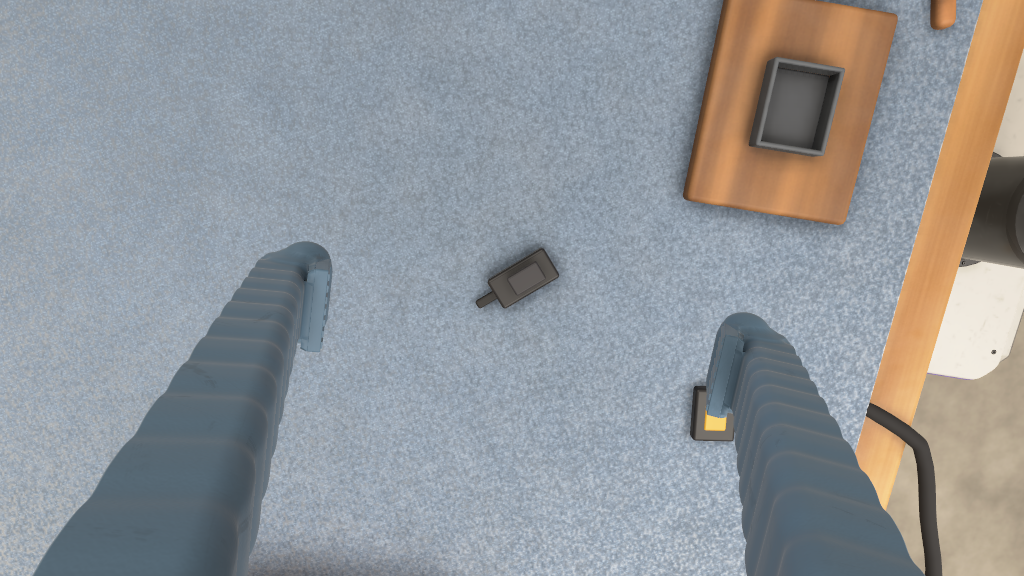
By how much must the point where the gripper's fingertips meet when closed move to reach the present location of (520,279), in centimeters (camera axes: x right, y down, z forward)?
(0.3, -2.5, 20.6)

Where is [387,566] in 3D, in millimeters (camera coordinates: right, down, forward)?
(-122, 272, 581)

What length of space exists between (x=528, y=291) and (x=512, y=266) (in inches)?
1.02

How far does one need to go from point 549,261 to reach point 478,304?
74mm

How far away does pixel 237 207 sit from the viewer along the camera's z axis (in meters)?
0.521

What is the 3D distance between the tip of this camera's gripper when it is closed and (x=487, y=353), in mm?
243

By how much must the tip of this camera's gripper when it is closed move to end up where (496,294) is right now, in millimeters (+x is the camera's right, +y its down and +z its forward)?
(-18, -12, 217)

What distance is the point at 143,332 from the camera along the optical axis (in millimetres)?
542

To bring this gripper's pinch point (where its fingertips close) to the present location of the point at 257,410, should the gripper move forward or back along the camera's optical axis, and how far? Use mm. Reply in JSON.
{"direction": "back", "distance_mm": 179}

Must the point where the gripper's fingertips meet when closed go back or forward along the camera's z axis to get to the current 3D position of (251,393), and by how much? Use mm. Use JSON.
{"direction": "back", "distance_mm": 172}

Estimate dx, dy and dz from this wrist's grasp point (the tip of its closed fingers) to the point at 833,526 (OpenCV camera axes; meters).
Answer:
(0.056, 0.028, -0.190)

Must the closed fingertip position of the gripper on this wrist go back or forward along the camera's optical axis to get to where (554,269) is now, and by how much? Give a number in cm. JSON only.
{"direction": "forward", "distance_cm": 21.3}

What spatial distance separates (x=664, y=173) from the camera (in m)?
0.510

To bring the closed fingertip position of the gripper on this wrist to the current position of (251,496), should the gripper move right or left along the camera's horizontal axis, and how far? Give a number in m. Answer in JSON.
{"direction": "left", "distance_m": 0.049}

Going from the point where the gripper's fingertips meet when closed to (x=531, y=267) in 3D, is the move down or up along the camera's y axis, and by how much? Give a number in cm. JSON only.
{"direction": "up", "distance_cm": 3.5}

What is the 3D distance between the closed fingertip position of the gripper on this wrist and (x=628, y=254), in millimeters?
245

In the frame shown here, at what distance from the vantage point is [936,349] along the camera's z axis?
1032mm

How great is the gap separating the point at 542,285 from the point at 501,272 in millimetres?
37

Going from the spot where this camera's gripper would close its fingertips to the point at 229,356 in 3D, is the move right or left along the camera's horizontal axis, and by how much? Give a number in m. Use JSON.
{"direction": "left", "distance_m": 0.075}

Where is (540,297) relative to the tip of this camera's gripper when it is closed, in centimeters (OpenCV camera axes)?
(2.1, -0.9, 22.8)
